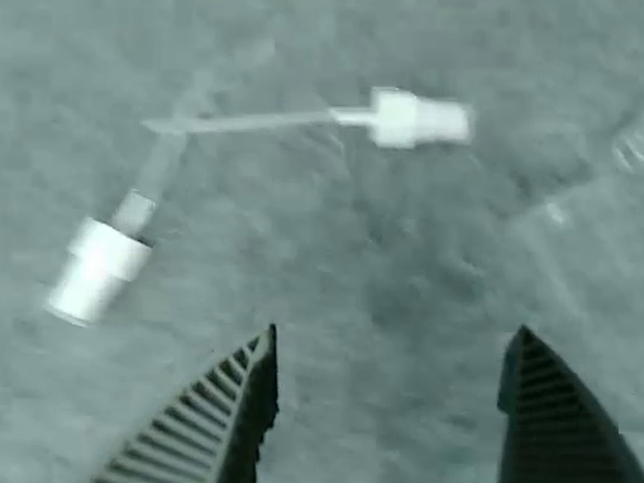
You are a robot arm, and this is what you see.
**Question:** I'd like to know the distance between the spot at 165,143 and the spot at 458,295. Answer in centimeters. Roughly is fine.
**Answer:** 11

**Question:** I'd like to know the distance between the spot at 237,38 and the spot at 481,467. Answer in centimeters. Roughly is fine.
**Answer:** 17

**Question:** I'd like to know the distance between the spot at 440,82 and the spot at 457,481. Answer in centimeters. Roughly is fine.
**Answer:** 14

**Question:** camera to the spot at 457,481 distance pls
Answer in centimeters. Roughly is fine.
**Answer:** 20

